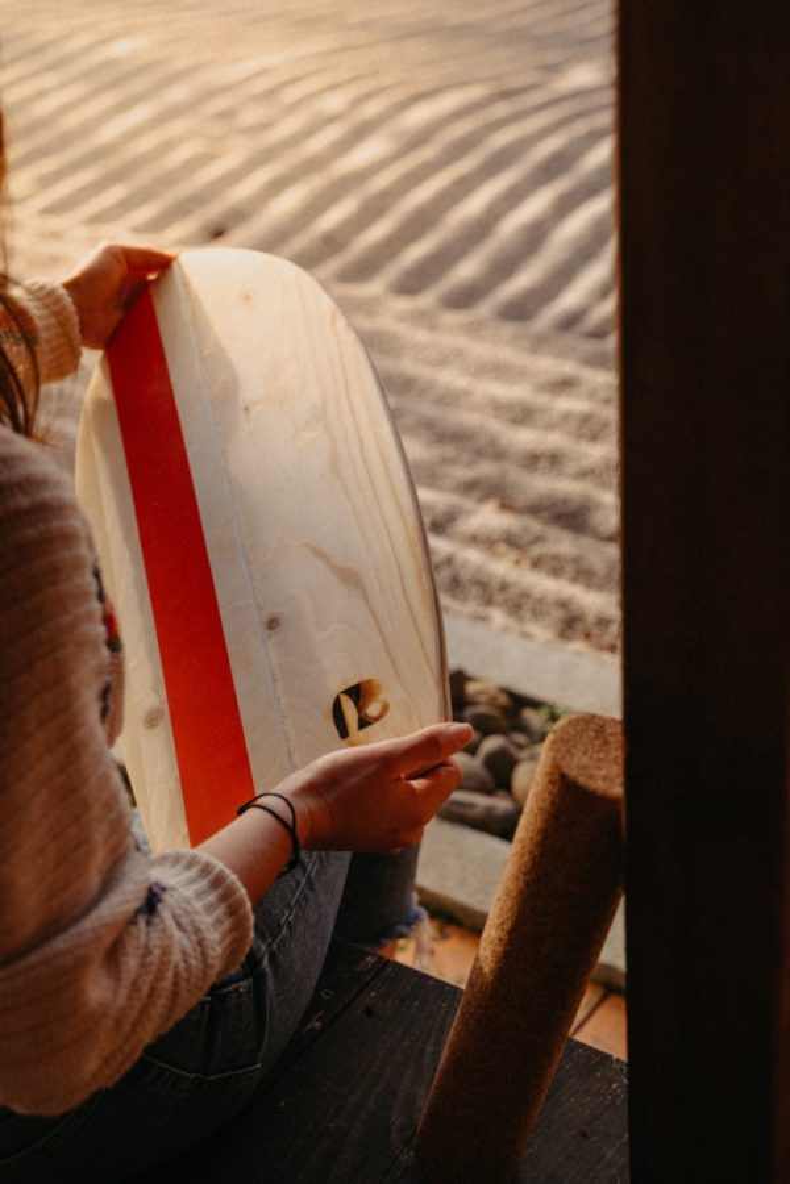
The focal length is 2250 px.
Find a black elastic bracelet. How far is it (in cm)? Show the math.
Pixel: (282, 822)
Edge pixels: (258, 793), (298, 862)
Apparent size = √((298 - 258)² + (862 - 793)²) = 80 px
Physical size ≈ 5.8 cm
Depth = focal length × physical size / apparent size = 2250 × 5.8 / 80 = 163.1 cm
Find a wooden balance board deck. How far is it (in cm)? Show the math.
Pixel: (252, 538)
Edge pixels: (220, 249), (273, 786)
Apparent size = √((273 - 220)² + (786 - 249)²) = 540 px
Physical size ≈ 51.3 cm
Depth = focal length × physical size / apparent size = 2250 × 51.3 / 540 = 213.8 cm
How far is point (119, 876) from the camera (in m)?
1.478
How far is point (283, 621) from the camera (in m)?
2.063
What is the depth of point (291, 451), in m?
2.183
